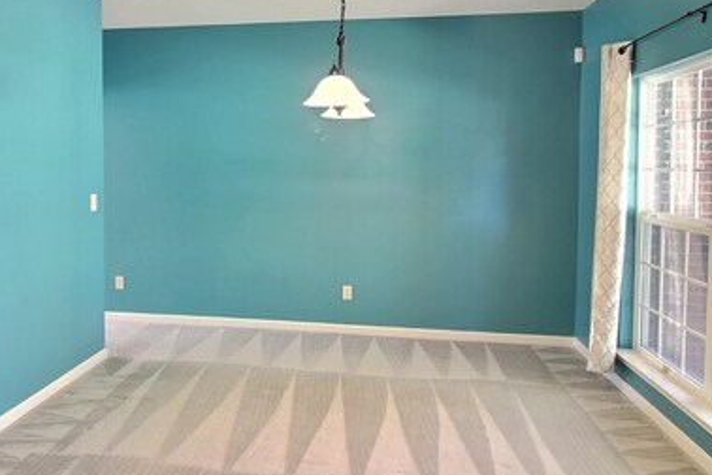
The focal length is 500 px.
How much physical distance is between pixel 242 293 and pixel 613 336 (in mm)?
2902

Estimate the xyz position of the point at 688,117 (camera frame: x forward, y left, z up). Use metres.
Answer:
(3.17, -1.88, 0.71)

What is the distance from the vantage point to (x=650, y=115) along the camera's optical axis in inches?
139

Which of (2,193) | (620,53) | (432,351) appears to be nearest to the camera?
(2,193)

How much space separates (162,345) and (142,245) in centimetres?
105

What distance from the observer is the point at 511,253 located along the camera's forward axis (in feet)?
14.9

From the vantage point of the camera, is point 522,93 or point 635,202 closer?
point 635,202

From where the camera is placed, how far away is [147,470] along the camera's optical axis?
7.96 feet

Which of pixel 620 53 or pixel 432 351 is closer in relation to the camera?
pixel 620 53

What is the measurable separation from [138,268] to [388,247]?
2.36 meters

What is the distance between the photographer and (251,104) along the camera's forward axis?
4.39 meters

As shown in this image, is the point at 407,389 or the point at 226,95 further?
the point at 226,95

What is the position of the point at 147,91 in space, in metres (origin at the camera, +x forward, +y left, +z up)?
(4.39, 1.96, 1.37)

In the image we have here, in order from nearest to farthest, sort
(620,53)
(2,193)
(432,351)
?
(2,193), (620,53), (432,351)

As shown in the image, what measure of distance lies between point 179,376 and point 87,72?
227 centimetres

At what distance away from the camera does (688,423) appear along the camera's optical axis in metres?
2.99

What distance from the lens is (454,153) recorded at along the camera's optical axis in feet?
14.6

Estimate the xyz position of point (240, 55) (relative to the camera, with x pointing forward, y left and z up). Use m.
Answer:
(4.33, 1.06, 1.65)

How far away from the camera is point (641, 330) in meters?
3.77

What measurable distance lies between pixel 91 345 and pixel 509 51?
4.08m

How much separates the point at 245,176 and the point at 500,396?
267 centimetres

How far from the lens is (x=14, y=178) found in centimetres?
264

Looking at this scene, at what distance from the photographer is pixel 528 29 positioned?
14.1 ft
